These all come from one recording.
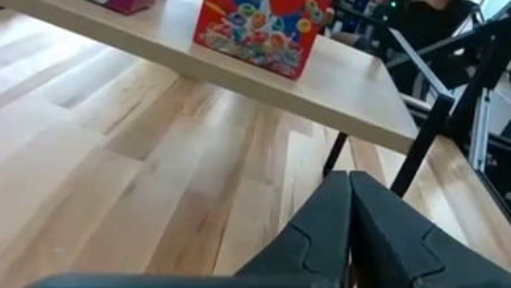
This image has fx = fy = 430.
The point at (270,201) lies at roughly 42.3 centimetres from the camera.
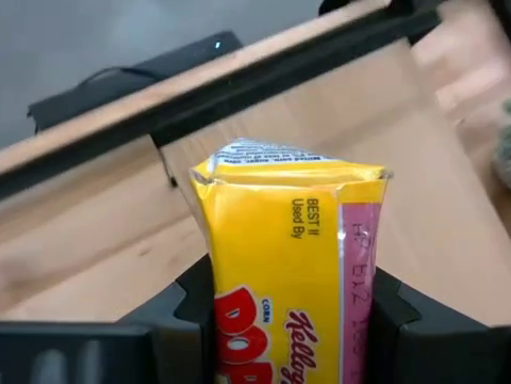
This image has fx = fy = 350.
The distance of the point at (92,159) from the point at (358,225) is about 33.8 centimetres.
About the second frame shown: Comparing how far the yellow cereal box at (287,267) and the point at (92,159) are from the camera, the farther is the point at (92,159).
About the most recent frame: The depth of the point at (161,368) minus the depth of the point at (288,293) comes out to -2.8 centimetres.
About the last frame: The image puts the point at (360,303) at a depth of 6.6 centimetres.
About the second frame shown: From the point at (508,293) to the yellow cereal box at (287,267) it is 26.1 centimetres.
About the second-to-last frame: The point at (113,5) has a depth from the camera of 27.2 centimetres.
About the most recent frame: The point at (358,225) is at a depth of 6.5 centimetres.
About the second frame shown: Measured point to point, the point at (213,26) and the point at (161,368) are 139.3 centimetres apart.
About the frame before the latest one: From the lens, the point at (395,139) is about 26.2 centimetres away.
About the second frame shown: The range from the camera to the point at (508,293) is 24.8 centimetres.
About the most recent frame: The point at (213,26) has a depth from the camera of 127.1 centimetres.
